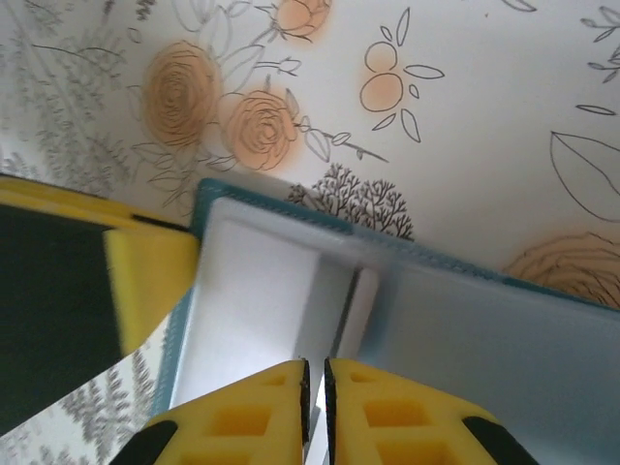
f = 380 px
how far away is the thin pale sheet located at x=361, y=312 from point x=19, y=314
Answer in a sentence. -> The 3D distance between point x=19, y=314 and the thin pale sheet located at x=361, y=312 comes to 8.3 cm.
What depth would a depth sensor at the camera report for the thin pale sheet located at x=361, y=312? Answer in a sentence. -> The distance between the lens and the thin pale sheet located at x=361, y=312 is 10.6 cm.
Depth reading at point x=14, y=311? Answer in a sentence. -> From the lens, point x=14, y=311 is about 8.4 cm away.
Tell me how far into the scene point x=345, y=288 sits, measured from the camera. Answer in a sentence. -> The scene depth at point x=345, y=288 is 10.8 cm.
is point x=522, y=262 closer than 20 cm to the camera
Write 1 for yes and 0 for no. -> 1
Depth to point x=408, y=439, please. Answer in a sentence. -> The image puts point x=408, y=439 at a depth of 5.8 cm.
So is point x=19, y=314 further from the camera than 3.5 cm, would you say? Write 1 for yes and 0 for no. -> 1
